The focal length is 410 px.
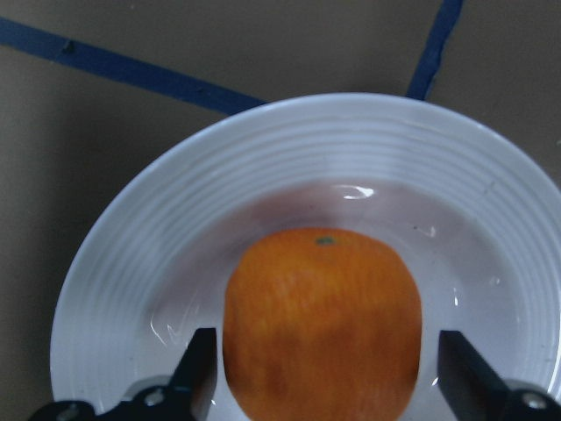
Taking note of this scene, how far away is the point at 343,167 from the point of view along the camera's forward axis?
0.152 metres

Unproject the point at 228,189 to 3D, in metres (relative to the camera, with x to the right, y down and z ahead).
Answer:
(-0.020, -0.009, 0.150)

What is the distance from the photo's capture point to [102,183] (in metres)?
0.175

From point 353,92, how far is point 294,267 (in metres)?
0.084

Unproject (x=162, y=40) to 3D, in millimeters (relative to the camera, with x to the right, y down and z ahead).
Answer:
(-48, -68, 162)

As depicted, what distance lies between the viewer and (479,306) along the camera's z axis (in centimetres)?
18.2

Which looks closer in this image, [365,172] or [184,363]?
[184,363]

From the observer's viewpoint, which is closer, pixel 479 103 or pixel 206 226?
pixel 206 226

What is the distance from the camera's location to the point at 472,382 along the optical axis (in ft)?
0.402

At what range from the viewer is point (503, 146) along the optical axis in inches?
5.83

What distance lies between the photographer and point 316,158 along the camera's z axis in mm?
149

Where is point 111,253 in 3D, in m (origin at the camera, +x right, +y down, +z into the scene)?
(-0.064, 0.015, 0.151)

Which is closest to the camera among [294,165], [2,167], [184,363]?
[184,363]

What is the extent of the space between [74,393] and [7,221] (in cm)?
7.9

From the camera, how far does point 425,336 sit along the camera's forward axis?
0.197 meters

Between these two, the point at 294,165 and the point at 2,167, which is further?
the point at 2,167

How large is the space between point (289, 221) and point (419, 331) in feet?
0.211

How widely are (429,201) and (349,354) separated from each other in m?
0.069

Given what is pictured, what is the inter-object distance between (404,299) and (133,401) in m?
0.089

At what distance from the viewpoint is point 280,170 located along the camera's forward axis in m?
0.149

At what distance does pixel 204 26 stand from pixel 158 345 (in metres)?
0.135

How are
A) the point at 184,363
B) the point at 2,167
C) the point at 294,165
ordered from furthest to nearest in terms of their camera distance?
the point at 2,167, the point at 294,165, the point at 184,363

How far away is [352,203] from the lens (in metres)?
0.164
